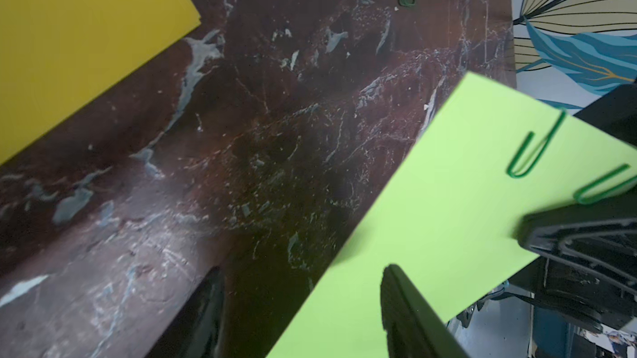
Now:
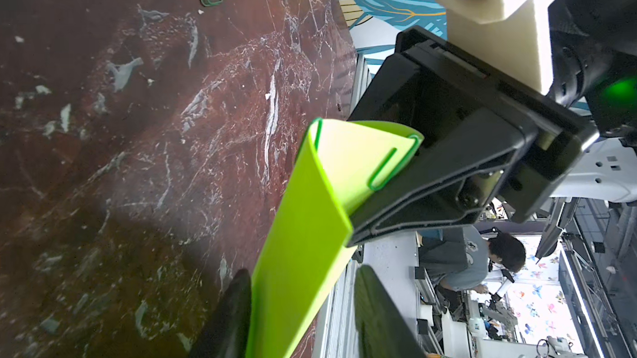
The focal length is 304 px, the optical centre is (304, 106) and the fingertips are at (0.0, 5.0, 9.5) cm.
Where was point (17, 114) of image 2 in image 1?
[271, 44]
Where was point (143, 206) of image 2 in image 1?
[316, 155]
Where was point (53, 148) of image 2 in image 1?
[282, 79]
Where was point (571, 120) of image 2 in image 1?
out of view
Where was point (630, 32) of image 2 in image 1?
out of view
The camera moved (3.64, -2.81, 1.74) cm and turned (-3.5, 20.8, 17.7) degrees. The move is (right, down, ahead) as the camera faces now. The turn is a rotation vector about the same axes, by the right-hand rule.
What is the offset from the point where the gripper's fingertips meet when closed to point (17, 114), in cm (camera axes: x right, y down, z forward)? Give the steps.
In image 1: (271, 44)
Lens distortion: small
Corrected for the turn = (271, 44) rotated by (3.5, -20.8, -17.7) degrees = (125, 49)
Shift in x = 125 − 17 = 108 px
Pixels from centre = 125 − 304 = -179 px
Depth = (focal length × move right − pixels from centre × move ahead) ÷ shift = (304 × 3.64 − (-179) × 1.74) ÷ 108 = (1106.56 − (-311.46)) ÷ 108 = 1418.02 ÷ 108 = 13.1 cm
Right of the camera = (x − centre x) × depth ÷ focal length = (17 − 304) × 13.1 ÷ 304 = -12.4 cm
Down from the camera = (y − centre y) × depth ÷ focal length = (114 − 106) × 13.1 ÷ 304 = 0.3 cm
Offset = (right, down, depth) − fingertips = (-12.4, 0.3, 13.1) − (0.0, 5.0, 9.5) = (-12.4, -4.7, 3.6) cm
Would closing now pinch that exact spot? no
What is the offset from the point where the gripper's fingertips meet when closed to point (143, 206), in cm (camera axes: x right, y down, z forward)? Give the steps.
In image 1: (316, 155)
Lens distortion: small
Corrected for the turn = (316, 155) rotated by (3.5, -20.8, -17.7) degrees = (217, 149)
Shift in x = 217 − 143 = 74 px
Pixels from centre = 217 − 304 = -87 px
Depth = (focal length × move right − pixels from centre × move ahead) ÷ shift = (304 × 3.64 − (-87) × 1.74) ÷ 74 = (1106.56 − (-151.38)) ÷ 74 = 1257.94 ÷ 74 = 17.0 cm
Right of the camera ≈ -9.0 cm
Down from the camera ≈ 5.3 cm
Offset = (right, down, depth) − fingertips = (-9.0, 5.3, 17.0) − (0.0, 5.0, 9.5) = (-9.0, 0.3, 7.5) cm
Would closing now pinch that exact spot? no
